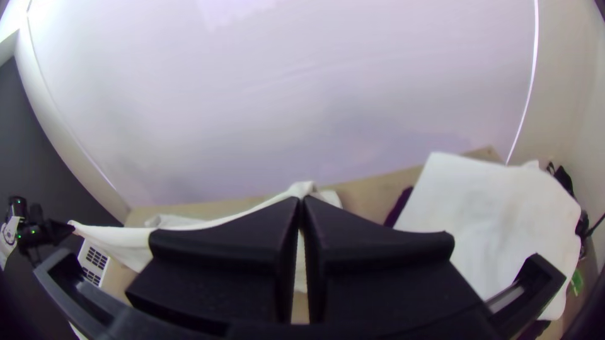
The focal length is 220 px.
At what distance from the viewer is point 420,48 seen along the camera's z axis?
392 millimetres

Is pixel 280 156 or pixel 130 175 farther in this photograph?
pixel 130 175

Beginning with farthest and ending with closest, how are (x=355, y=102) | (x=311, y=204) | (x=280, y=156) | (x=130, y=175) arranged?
(x=130, y=175)
(x=280, y=156)
(x=355, y=102)
(x=311, y=204)

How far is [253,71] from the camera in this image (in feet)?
1.474

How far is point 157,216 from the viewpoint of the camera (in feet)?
1.845

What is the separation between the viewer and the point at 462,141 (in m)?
0.541

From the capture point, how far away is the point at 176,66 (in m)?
0.434

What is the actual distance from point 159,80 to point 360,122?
0.532m

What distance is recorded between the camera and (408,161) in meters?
0.597

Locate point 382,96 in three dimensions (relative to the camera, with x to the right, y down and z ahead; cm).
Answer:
(18.5, -11.2, 47.5)

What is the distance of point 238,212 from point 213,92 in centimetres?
29.9

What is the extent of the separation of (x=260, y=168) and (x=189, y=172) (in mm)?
266

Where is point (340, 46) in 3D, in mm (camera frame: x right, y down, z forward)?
(77, -200, 408)

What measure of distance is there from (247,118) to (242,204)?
0.219m

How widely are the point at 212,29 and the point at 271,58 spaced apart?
0.484 ft

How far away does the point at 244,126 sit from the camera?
0.543 meters

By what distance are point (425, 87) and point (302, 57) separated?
11.80 inches

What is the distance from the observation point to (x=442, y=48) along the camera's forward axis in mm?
384

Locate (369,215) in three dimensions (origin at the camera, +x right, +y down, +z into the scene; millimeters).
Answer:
(131, 140, 398)

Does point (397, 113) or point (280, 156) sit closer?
point (397, 113)

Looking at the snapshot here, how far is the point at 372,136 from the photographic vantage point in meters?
0.546

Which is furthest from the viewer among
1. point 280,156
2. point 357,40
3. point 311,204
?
point 280,156

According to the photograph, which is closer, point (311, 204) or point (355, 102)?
point (311, 204)
